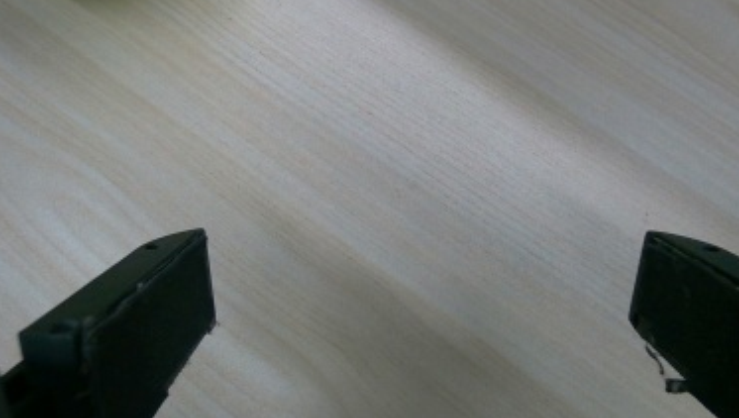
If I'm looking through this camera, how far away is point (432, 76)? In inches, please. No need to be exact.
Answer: 6 inches, roughly.
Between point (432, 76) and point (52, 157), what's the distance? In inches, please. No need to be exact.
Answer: It comes to 5 inches.
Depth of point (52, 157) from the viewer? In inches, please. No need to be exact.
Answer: It's roughly 6 inches from the lens.
